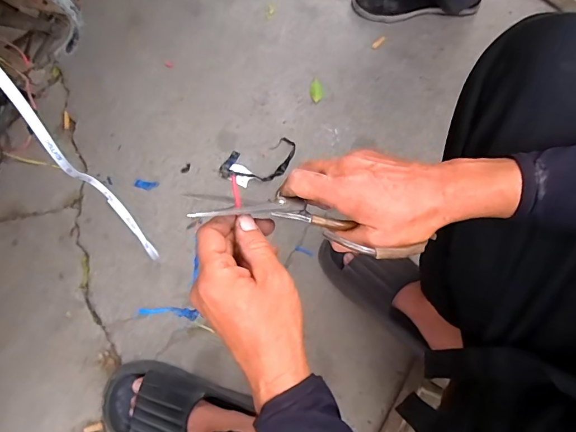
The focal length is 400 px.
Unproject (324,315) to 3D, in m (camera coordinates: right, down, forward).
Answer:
(0.061, 0.170, 0.682)

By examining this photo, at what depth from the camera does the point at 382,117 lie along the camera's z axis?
803 millimetres

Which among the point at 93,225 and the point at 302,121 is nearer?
the point at 93,225

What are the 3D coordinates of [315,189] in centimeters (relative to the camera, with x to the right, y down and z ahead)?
(2.3, -2.2, 33.3)

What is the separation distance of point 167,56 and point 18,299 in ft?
1.684

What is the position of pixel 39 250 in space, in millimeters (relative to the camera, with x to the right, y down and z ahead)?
(-429, 61, 693)

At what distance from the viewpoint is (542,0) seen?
88.0cm

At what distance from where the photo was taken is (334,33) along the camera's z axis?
2.754 feet

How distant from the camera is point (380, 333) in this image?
680 mm

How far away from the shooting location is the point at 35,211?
0.700 metres

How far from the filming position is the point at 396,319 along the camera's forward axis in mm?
635

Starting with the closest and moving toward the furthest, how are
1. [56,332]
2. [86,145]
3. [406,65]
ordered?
[56,332] → [86,145] → [406,65]

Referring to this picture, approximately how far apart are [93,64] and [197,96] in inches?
8.26

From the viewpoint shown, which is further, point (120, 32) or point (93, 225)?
point (120, 32)

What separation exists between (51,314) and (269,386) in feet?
1.777

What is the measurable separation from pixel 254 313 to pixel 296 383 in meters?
0.059

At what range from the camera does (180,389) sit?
57.8 centimetres

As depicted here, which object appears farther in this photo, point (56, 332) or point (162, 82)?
point (162, 82)

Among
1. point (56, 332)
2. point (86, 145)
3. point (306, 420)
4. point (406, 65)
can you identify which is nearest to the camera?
point (306, 420)

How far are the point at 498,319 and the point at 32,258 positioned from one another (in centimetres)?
71.0

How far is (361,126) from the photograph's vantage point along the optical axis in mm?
798

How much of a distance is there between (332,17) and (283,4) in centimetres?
10.7

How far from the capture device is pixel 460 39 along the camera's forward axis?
86.1 cm
